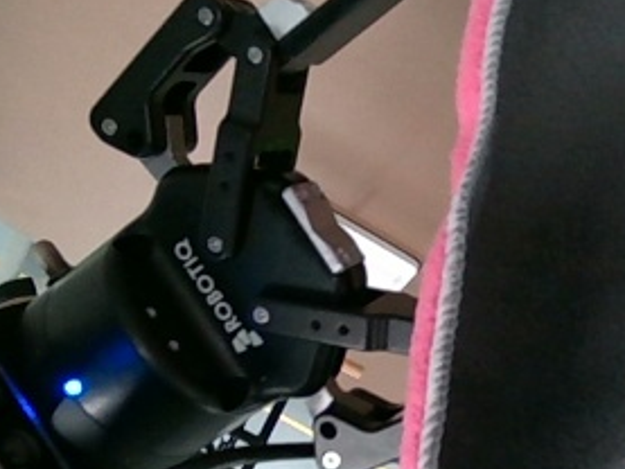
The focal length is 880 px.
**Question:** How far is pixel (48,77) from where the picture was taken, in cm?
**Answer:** 100.9 cm

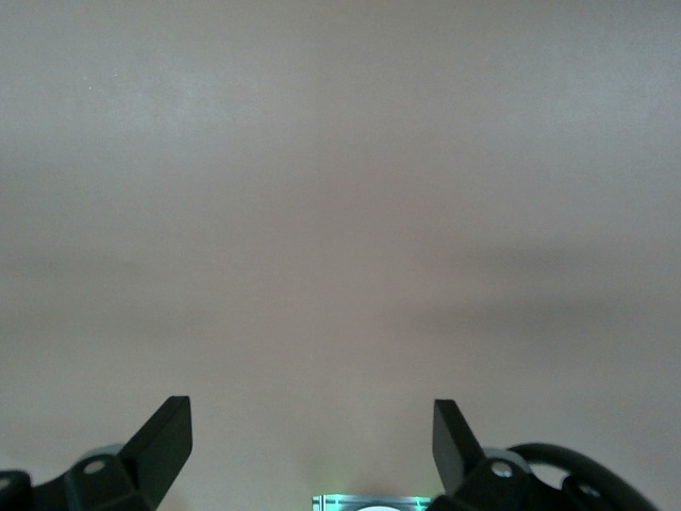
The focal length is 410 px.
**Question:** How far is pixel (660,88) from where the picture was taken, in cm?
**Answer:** 50.8 cm

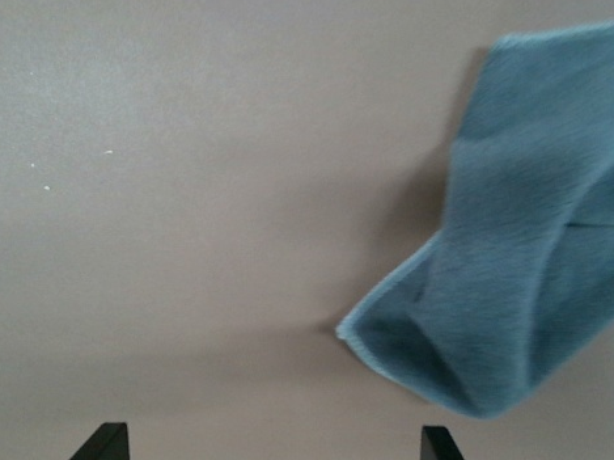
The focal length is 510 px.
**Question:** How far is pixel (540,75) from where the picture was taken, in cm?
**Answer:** 24.4 cm

